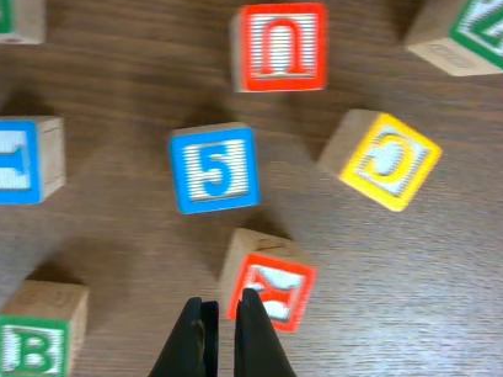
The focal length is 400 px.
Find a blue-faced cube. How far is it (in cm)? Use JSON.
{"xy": [213, 149], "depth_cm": 14.9}
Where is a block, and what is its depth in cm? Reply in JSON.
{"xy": [7, 149], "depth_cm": 14.5}
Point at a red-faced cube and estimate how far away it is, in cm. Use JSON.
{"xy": [278, 30], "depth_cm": 14.2}
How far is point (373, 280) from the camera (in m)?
0.198
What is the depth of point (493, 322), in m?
0.207
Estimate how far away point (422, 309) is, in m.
0.203
